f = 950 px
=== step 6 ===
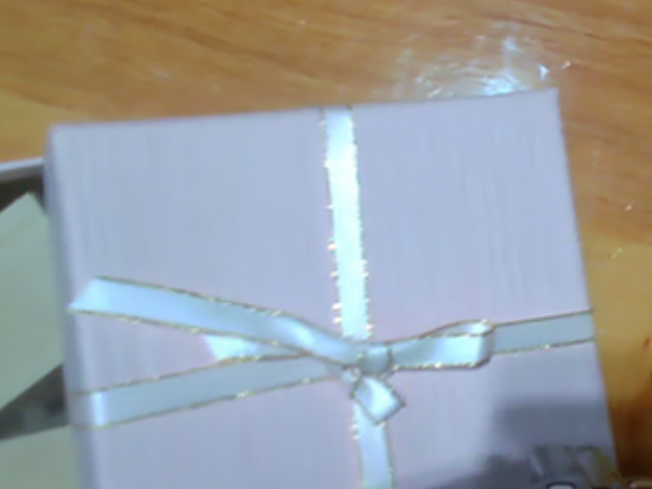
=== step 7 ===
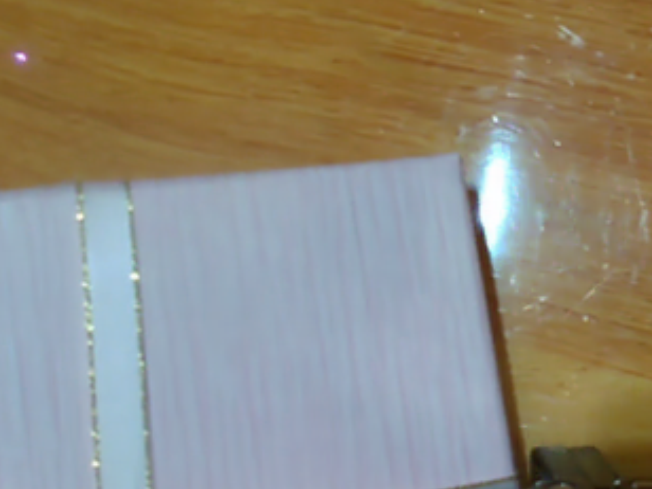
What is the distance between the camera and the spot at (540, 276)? 9.1 inches.
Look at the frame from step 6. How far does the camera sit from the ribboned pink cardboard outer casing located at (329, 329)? 10.3 inches.
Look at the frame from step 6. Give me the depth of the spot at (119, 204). 9.8 inches.
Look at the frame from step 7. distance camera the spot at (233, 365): 7.8 inches.
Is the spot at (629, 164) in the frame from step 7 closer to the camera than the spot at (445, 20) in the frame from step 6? Yes.
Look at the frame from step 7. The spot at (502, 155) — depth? 9.3 inches.
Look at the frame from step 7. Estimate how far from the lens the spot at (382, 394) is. 7.8 inches.
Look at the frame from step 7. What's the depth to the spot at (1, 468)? 7.7 inches.
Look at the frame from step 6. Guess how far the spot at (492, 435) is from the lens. 10.7 inches.
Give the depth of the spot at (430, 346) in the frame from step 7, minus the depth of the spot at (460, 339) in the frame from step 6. -2.7 inches.
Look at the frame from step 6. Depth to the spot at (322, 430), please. 10.2 inches.
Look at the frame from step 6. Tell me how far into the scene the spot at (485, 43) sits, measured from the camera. 12.9 inches.
